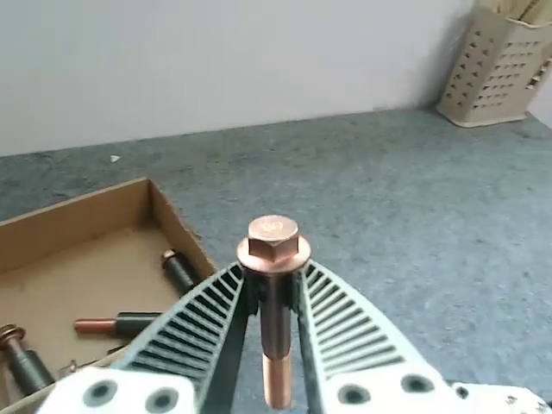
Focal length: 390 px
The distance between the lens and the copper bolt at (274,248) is 10.6 centimetres.
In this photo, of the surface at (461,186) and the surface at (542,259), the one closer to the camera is the surface at (542,259).
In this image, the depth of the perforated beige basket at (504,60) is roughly 55.4 centimetres.
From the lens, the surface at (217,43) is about 44.4 centimetres away.
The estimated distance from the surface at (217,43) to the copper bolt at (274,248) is 39.7 centimetres.
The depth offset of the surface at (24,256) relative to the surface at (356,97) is -27.0 centimetres.
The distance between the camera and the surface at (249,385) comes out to 28.7 centimetres.
